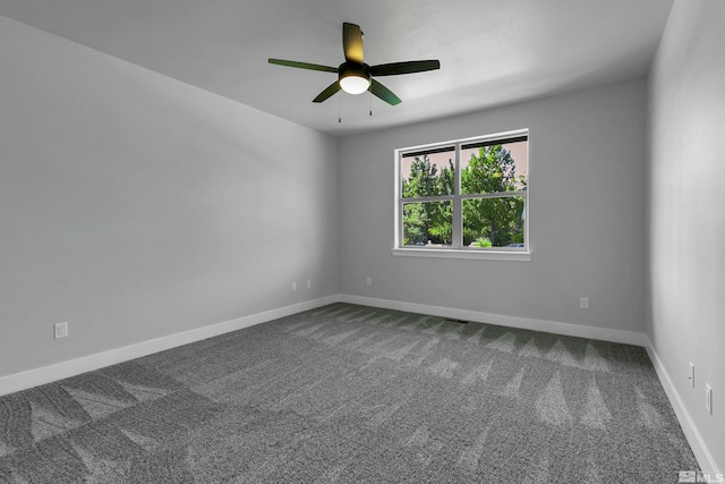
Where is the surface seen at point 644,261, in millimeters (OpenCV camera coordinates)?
(2799, 191, 3410)

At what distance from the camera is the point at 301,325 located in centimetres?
418

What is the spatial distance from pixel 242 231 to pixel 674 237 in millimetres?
3971

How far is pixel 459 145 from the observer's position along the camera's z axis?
4566mm

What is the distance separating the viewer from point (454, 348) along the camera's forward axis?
3.38 meters

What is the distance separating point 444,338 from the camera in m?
3.69

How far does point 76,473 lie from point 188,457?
1.62 feet

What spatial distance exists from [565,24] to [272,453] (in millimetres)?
3403

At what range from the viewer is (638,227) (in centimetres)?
344

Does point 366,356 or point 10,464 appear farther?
point 366,356

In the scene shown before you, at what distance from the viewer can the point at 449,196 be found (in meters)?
4.67

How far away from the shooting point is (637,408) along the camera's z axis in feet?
7.32

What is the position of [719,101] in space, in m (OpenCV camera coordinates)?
(1.57, -0.62, 1.50)

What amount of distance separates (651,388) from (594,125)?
101 inches

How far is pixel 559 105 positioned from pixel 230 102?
12.1 feet

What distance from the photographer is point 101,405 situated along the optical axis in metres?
2.30

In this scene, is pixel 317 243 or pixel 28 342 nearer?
pixel 28 342

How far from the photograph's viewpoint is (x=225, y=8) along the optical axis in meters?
2.32

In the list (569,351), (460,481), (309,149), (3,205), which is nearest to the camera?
(460,481)

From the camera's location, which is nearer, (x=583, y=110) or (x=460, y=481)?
(x=460, y=481)

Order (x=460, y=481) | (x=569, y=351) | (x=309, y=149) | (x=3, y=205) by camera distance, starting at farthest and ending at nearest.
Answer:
(x=309, y=149) > (x=569, y=351) > (x=3, y=205) > (x=460, y=481)

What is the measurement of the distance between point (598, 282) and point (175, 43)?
459 centimetres

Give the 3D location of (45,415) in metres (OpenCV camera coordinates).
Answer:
(-2.00, 1.09, 2.17)
